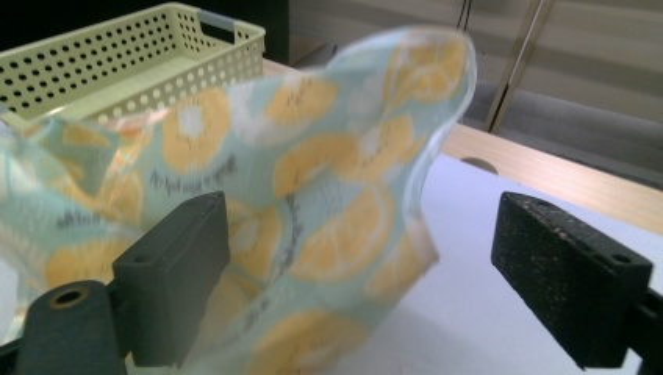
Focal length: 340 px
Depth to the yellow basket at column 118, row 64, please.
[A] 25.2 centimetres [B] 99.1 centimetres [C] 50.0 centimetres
[C]
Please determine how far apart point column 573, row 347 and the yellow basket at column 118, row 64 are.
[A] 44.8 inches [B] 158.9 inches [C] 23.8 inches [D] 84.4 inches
[C]
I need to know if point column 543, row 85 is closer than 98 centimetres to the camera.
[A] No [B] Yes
[A]
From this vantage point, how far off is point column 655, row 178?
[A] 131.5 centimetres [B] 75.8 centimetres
[A]
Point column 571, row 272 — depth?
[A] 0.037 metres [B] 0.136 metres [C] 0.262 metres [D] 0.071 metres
[D]
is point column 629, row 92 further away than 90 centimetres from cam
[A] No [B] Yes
[B]
